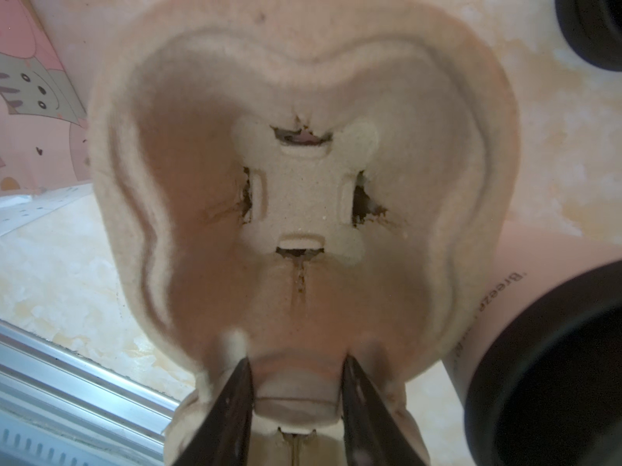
Work out how far the takeout coffee at [565, 354] is from the camera's viewpoint. Use m.
Answer: 0.068 m
How far from the spot at [4, 233] is the takeout coffee at [565, 354] (m)?
Answer: 0.310 m
The spot at [48, 23] and the spot at [484, 426]: which one is nearer to the camera?
Answer: the spot at [484, 426]
Let me know the depth of the spot at [135, 416]. Use m.
Answer: 0.226 m
Determine whether the spot at [210, 404] is located at a distance greater than 0.063 m from the camera. (yes/no)
Answer: yes
What depth does the camera see the spot at [4, 233] at (m)?
Answer: 0.180 m
camera distance: the spot at [241, 57] less than the spot at [276, 369]? (yes/no)
Answer: yes
In the actual world, the spot at [135, 416] is how far from the spot at [276, 369] (m)?
Answer: 0.226 m
